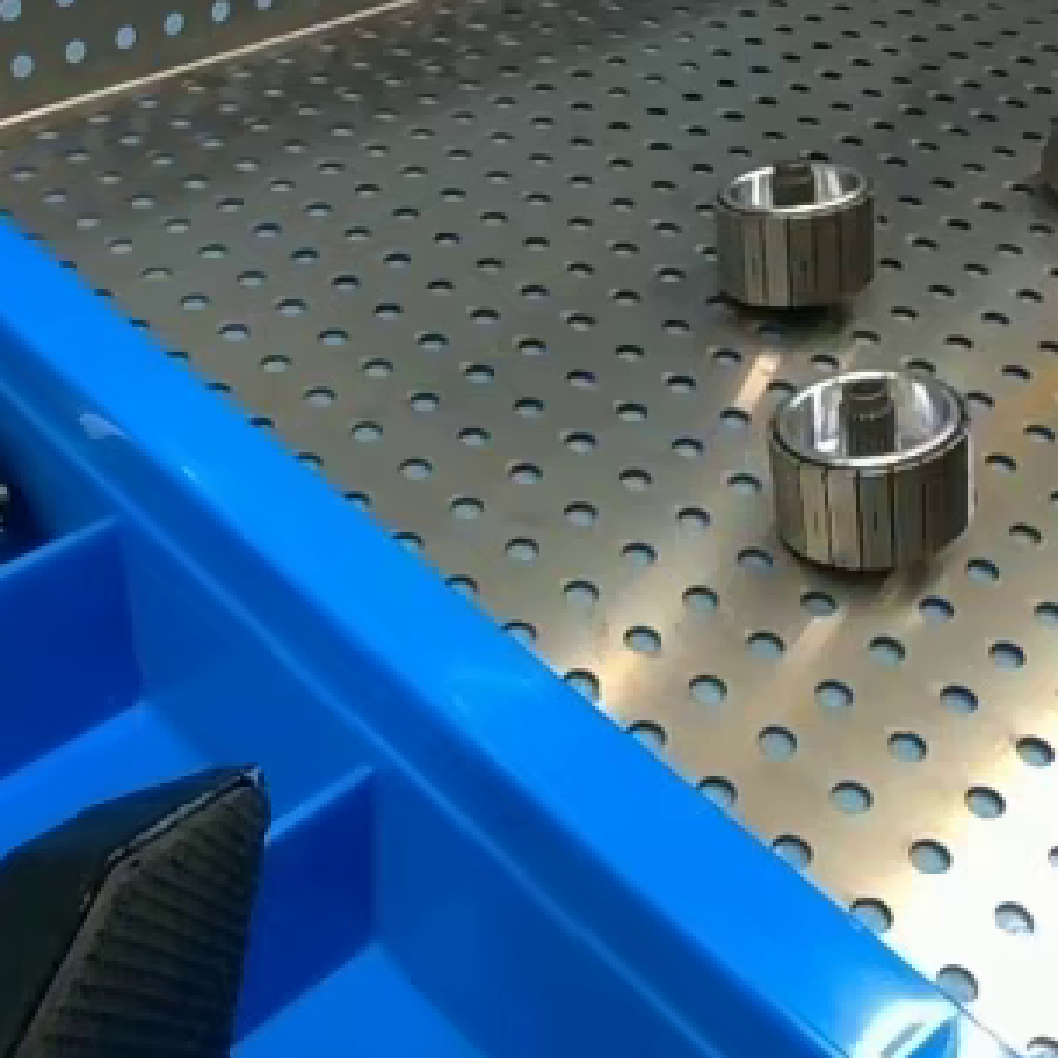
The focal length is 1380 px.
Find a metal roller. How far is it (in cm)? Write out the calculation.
Position in the image: (875, 440)
Opposite edges: (770, 471), (972, 471)
Size in the image = 972 − 770 = 202 px
Actual size ≈ 3.7 cm
Depth = focal length × actual size ÷ size in the image = 1380 × 3.7 ÷ 202 = 25.3 cm
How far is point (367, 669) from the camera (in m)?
0.145
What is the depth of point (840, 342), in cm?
30.1
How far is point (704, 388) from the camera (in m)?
0.285
